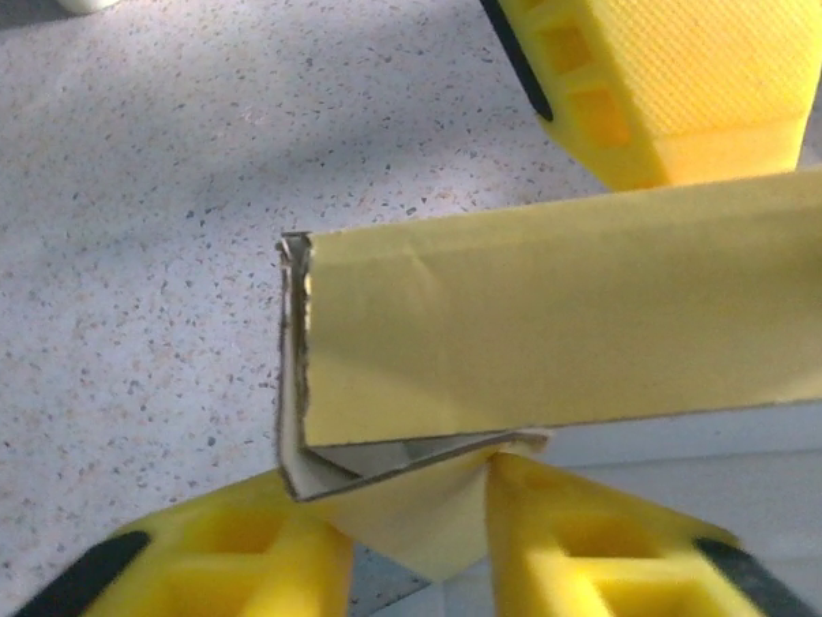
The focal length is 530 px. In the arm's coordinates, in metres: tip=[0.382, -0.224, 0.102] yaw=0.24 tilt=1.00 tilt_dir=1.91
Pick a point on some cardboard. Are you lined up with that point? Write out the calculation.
Cardboard: pixel (683, 299)
Spot straight below the gripper: (420, 483)
Error right in the image ≈ 0.036 m
Error up in the image ≈ 0.012 m
Image right, in the arm's axes = (cos(yaw), sin(yaw)) = (cos(0.24), sin(0.24)) = (0.971, 0.238)
Image up, in the arm's axes = (-sin(yaw), cos(yaw)) = (-0.238, 0.971)
Move = error right × image right + error up × image up = 0.036 × (0.971, 0.238) + 0.012 × (-0.238, 0.971) = (0.032, 0.020) m
Target = tip + move = (0.382, -0.224) + (0.032, 0.020) = (0.414, -0.204) m
Distance to move = √(0.032² + 0.020²) = 0.038 m
Lined up (within 0.02 m)? 0.038 ≥ 0.02, so no
